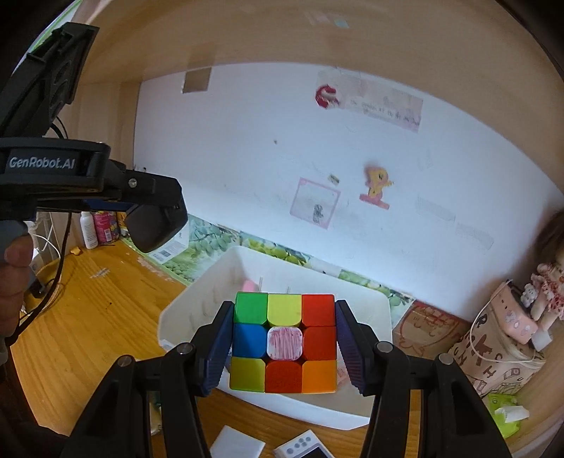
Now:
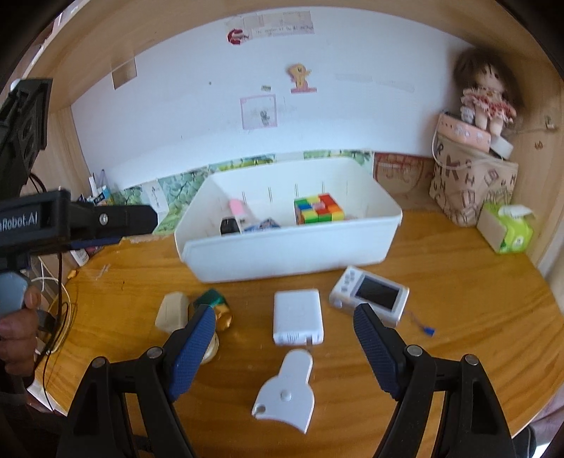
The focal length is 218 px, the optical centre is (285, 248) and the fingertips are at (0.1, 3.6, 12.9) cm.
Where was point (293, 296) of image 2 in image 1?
[239, 437]
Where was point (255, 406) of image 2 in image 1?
out of view
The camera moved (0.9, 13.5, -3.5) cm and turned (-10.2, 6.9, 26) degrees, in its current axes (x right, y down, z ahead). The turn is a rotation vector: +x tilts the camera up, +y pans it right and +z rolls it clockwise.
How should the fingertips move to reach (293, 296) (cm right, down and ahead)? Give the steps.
Same point in image 1: (239, 437)
Lens distortion: too large to triangulate
Depth ≈ 24.6 cm
Right of the camera = (x - centre x) * depth / focal length = (293 - 285) * 24.6 / 218 = 0.9 cm
Down from the camera = (y - centre y) * depth / focal length = (296 - 248) * 24.6 / 218 = 5.4 cm
From the fingertips = (right, down, depth) - fingertips = (0.9, 5.4, 24.6) - (0.1, 3.6, 12.9) = (0.8, 1.8, 11.7) cm
Between the fingers? no
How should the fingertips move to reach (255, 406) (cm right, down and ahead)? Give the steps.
Same point in image 1: out of view, so can't triangulate
Depth ≈ 16.2 cm
Right of the camera ≈ -2.8 cm
Down from the camera ≈ 14.6 cm
From the fingertips = (right, down, depth) - fingertips = (-2.8, 14.6, 16.2) - (0.1, 3.6, 12.9) = (-2.9, 11.0, 3.3) cm
Between the fingers? no
